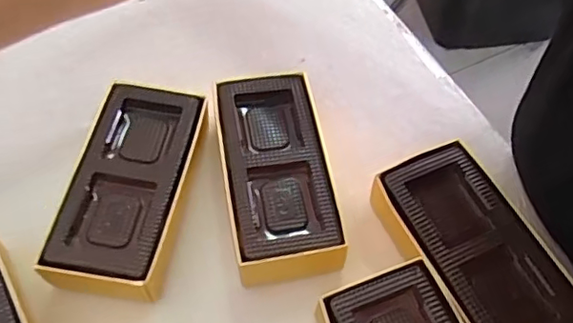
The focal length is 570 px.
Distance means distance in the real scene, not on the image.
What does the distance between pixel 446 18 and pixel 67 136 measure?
1015 mm

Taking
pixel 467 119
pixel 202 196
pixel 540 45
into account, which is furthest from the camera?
pixel 540 45

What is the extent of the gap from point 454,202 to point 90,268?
0.18 meters

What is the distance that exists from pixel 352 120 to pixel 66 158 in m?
0.17

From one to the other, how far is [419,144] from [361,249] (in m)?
0.08

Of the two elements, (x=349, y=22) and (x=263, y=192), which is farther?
(x=349, y=22)

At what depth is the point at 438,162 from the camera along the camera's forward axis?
306mm

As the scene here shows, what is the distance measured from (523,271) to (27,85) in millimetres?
308

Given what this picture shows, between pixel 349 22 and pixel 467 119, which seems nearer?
pixel 467 119

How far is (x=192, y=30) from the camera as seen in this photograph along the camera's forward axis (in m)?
0.40

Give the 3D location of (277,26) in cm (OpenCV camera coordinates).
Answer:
(-0.6, -9.7, 40.9)

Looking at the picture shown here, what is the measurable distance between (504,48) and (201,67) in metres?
1.16

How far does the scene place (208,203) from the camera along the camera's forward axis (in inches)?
12.34

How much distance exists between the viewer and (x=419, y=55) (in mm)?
391

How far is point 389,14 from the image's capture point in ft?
1.35

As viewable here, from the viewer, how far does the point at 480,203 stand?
0.971 feet

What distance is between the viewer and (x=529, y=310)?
0.879 ft

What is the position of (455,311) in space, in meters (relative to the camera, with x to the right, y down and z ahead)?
(0.079, 0.070, 0.268)

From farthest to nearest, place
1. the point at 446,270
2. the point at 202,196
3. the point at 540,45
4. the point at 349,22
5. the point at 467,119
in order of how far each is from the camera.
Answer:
the point at 540,45
the point at 349,22
the point at 467,119
the point at 202,196
the point at 446,270

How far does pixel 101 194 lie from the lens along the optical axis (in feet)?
0.96

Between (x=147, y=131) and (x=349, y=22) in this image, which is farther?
(x=349, y=22)

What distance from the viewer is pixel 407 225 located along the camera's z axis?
28.9 cm

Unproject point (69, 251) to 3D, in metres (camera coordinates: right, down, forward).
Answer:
(-0.104, 0.043, 0.275)
